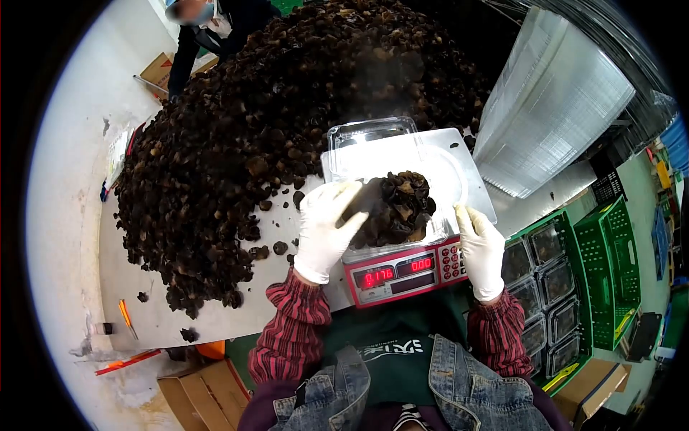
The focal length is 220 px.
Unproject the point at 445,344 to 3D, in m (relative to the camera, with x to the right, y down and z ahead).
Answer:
(0.119, 0.172, 0.273)

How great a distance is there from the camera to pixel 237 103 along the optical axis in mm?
431

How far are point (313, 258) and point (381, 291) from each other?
180mm

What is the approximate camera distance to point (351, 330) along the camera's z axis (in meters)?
0.476

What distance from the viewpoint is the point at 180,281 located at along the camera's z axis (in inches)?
17.43

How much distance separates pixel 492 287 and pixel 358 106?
1.592ft

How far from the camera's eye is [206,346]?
1.143 meters

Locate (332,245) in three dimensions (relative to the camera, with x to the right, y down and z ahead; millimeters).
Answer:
(-41, 24, 281)

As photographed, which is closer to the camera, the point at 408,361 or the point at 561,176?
the point at 408,361

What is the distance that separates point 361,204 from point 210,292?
0.436m

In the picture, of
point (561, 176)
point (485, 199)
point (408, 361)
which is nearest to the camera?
point (408, 361)

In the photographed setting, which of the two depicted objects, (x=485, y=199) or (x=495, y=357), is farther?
(x=485, y=199)

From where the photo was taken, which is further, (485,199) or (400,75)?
(400,75)

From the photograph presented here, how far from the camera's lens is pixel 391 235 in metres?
0.333

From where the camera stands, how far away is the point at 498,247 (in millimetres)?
261

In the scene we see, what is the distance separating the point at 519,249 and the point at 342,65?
0.703m

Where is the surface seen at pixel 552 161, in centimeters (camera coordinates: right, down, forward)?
(36.8, -12.7, 29.8)

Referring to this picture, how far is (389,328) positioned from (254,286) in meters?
0.331

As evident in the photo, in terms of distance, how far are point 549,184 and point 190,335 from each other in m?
1.178

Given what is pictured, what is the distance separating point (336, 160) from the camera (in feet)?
1.298

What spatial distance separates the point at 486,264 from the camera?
0.841 ft

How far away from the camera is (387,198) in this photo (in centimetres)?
32.3

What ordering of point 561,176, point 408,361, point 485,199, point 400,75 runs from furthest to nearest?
point 561,176 > point 400,75 > point 485,199 > point 408,361
